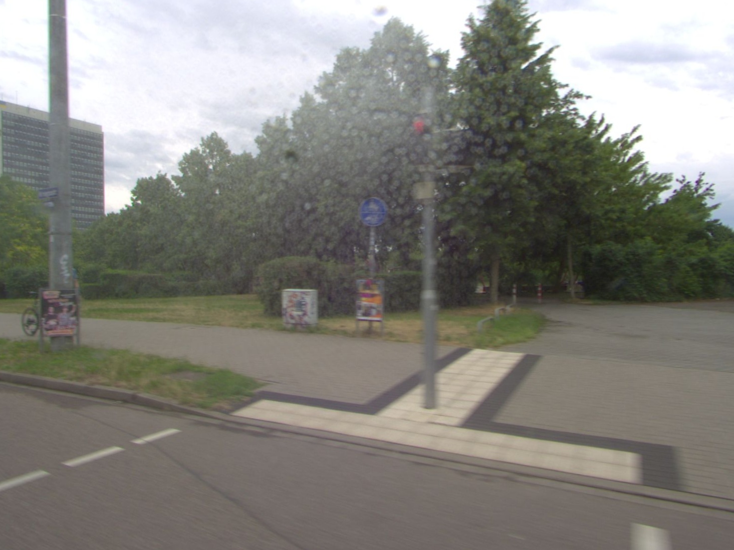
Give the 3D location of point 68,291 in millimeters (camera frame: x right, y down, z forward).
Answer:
(-5895, 300, 9474)

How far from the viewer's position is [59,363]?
7.91 metres

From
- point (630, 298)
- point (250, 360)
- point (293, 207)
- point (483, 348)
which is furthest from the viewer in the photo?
point (293, 207)

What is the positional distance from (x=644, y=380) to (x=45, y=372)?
28.4 ft

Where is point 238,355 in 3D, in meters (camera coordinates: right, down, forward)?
(-2.33, 1.40, 8.81)

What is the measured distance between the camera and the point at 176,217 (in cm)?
4947

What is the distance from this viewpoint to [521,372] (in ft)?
23.6

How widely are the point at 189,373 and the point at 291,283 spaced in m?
8.05

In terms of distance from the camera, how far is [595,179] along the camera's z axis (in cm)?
2162

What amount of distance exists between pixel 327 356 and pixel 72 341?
524 centimetres

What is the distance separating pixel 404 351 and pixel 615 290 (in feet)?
58.2

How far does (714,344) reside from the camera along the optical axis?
1050 centimetres

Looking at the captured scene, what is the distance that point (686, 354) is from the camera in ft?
29.4

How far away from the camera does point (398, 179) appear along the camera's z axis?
69.1 feet

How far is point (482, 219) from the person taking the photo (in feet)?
58.9

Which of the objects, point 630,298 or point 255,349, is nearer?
point 255,349

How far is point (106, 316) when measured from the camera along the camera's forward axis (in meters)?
16.3

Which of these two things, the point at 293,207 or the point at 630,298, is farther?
the point at 293,207

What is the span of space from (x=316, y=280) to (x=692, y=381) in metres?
11.1

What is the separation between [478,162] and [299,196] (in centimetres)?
2236

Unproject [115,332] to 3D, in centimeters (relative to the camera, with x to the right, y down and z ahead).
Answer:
(-624, 137, 1195)

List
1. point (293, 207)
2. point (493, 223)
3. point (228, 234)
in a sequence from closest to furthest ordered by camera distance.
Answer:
point (493, 223) < point (293, 207) < point (228, 234)

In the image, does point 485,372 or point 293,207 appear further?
point 293,207
